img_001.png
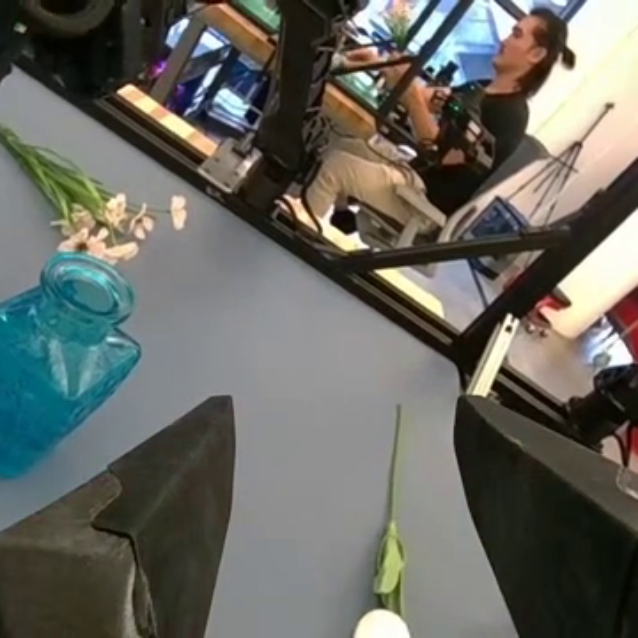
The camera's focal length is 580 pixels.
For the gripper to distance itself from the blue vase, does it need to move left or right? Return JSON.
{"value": "right"}
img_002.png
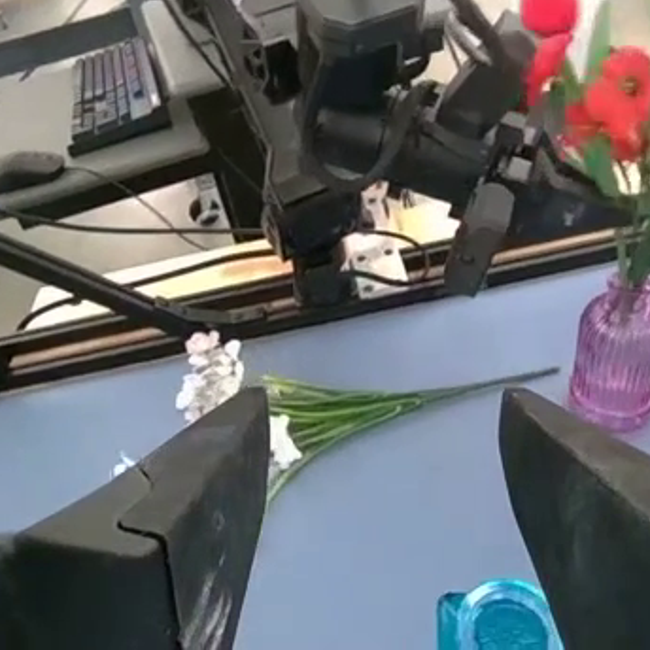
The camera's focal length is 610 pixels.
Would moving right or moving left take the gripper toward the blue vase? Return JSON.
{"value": "right"}
